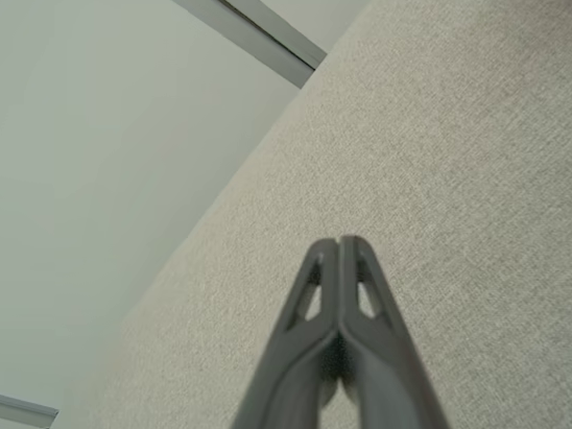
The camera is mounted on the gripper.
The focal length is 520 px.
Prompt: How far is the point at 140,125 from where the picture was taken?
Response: ~86.0cm

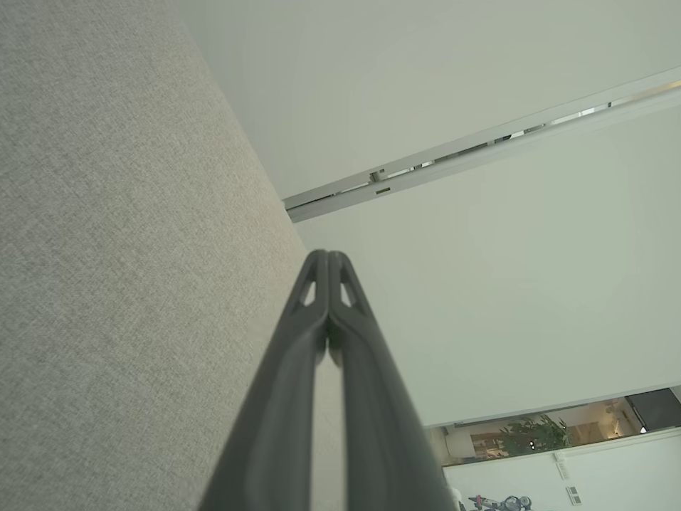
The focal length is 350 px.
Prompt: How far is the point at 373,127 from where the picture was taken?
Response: ~75.6cm

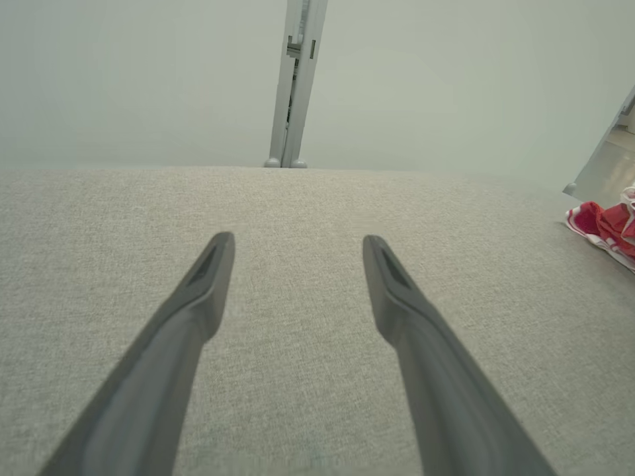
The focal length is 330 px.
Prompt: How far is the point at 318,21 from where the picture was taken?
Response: ~62.3cm

